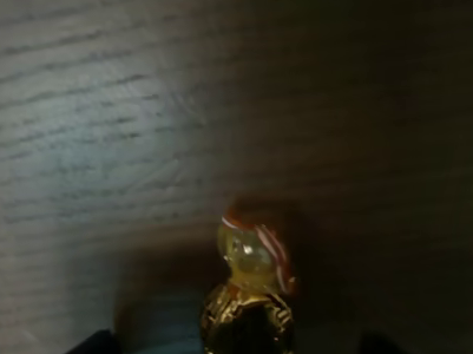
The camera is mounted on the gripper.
the gold candy at x=247, y=309 vertical offset from gripper line, gripper frame (meters): 0.019 up
the gold candy at x=247, y=309 distance to camera (meters): 0.080
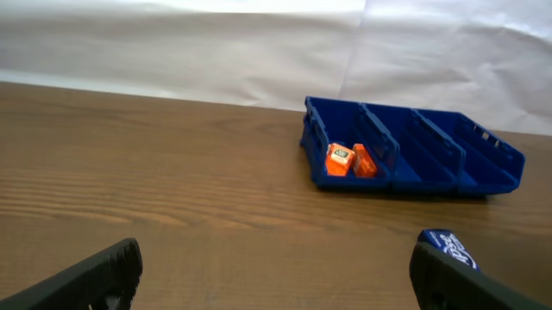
the blue tray at x=430, y=185 distance to camera (meters): 0.388
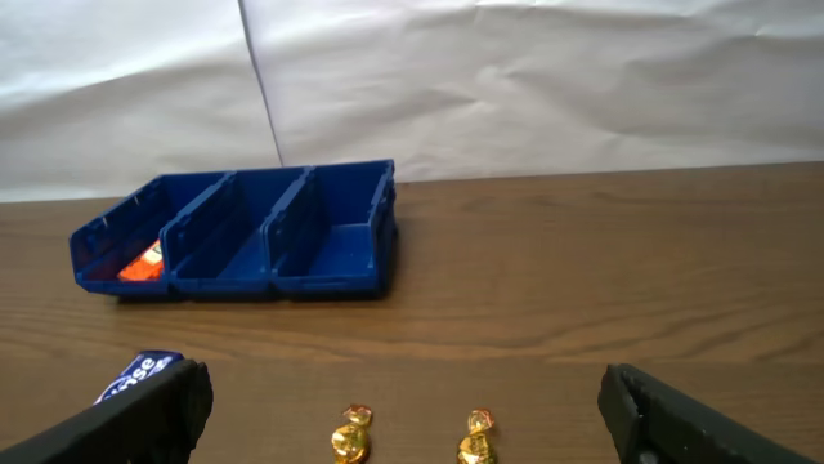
the tray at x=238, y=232 distance to camera (meters): 0.494
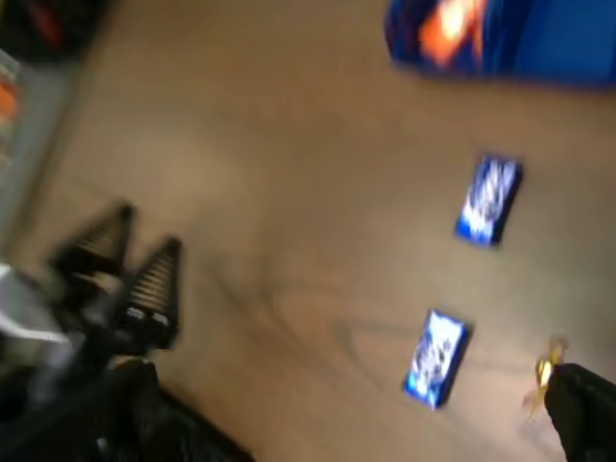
the blue candies distance to camera (meters): 0.366
